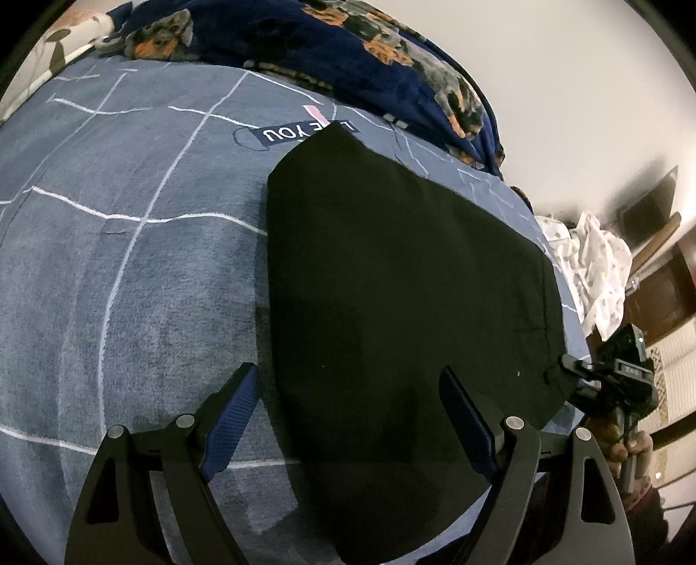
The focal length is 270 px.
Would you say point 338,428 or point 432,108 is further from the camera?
point 432,108

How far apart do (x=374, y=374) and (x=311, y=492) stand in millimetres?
67

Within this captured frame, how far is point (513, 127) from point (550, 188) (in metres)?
0.41

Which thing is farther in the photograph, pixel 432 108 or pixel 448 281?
pixel 432 108

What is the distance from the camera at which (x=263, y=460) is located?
9.8cm

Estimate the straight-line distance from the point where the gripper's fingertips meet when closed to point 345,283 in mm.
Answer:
40

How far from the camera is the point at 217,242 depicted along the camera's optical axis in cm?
13.2

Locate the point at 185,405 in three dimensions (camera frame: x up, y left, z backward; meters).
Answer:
(-0.047, 0.069, -0.091)

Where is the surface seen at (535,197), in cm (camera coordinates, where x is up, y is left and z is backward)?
(37.9, -73.0, -80.6)

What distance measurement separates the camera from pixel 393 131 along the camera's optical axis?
33.4 cm

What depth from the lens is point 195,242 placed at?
12.4 centimetres

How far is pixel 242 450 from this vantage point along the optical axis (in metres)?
0.10

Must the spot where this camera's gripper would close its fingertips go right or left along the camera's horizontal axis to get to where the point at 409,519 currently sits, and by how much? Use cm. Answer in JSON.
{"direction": "right", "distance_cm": 3.0}

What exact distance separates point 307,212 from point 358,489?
14.2 cm

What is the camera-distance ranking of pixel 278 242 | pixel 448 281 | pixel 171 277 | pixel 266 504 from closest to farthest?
pixel 266 504 → pixel 171 277 → pixel 278 242 → pixel 448 281

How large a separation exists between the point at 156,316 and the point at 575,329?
0.72 metres

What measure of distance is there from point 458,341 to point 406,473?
0.294 feet

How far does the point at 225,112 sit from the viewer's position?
0.599 ft

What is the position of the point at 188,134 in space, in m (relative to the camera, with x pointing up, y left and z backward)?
(0.123, 0.124, -0.152)

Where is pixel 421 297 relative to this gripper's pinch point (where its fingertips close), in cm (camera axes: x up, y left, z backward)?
(3.2, -4.5, -2.8)

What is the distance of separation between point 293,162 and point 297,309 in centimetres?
9.5

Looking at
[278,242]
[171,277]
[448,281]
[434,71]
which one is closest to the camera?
[171,277]

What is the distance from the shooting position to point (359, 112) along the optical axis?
310 mm

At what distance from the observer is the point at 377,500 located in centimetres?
9.7

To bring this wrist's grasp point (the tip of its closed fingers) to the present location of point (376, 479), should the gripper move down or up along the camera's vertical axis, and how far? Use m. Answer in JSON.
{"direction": "down", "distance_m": 0.051}

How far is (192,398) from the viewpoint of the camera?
3.70 inches

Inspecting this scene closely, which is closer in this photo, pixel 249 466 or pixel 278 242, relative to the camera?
pixel 249 466
